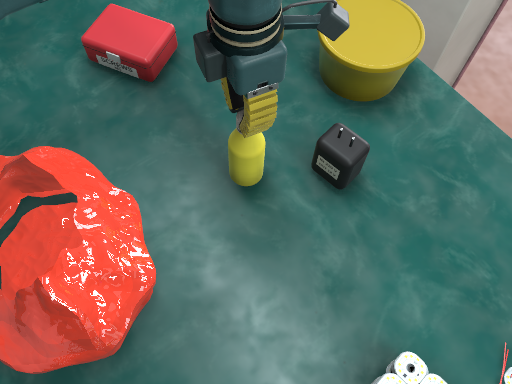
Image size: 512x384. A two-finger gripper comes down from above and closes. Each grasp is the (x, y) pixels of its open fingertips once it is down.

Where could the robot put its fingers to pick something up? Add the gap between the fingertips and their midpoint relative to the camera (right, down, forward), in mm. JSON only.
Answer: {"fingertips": [[318, 129], [367, 166]], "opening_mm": 82, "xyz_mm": [113, -58, 610]}

